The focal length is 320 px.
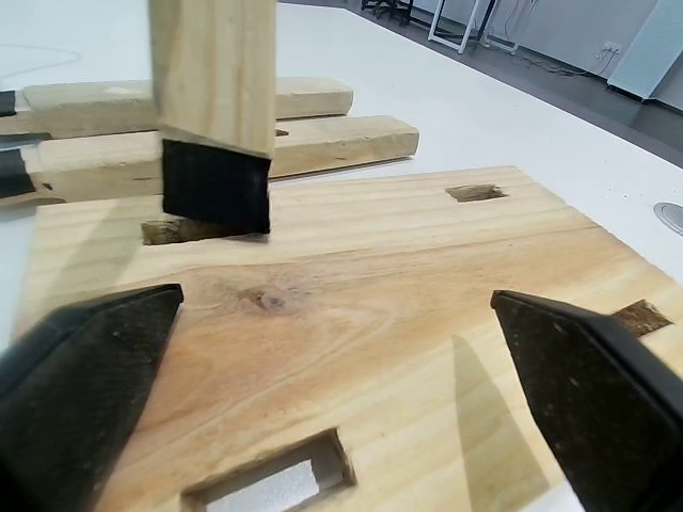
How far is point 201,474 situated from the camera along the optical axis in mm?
71

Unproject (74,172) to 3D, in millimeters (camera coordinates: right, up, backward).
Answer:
(-117, 45, -143)

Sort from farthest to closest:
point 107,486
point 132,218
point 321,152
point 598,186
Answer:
point 598,186
point 321,152
point 132,218
point 107,486

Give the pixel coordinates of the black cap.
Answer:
[215, 184]

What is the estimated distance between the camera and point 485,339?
111 millimetres

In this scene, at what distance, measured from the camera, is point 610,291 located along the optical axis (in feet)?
0.435

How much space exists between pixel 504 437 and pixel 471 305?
4.5 centimetres

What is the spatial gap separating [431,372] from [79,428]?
8.6cm

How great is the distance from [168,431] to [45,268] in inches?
2.91

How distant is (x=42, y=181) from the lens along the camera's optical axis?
0.139 metres

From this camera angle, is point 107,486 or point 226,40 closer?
point 107,486

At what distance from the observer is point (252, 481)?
8.1cm

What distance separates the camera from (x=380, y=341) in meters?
0.104

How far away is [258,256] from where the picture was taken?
0.392ft

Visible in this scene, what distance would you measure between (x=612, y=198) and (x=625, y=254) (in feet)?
0.460

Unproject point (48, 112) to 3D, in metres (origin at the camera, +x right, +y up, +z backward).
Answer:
(-0.146, 0.081, -0.160)

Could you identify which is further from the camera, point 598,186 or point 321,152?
point 598,186

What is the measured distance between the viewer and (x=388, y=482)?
0.079 m
